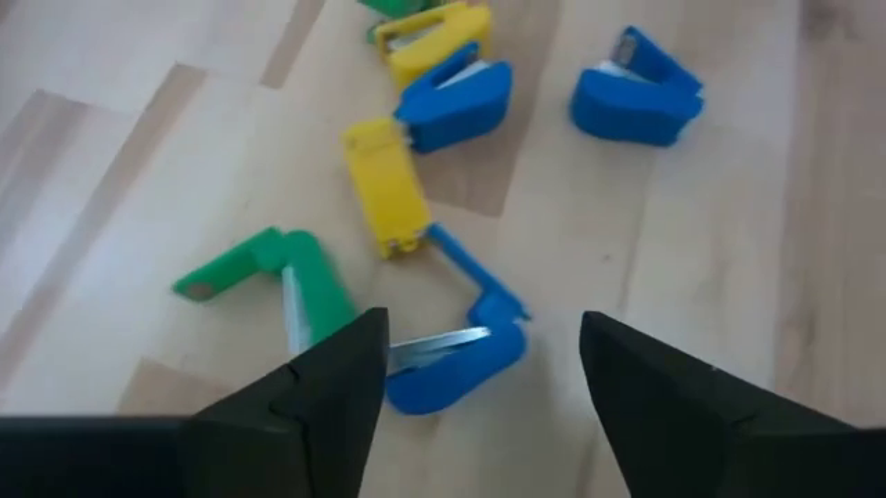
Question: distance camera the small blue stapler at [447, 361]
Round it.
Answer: 4 inches

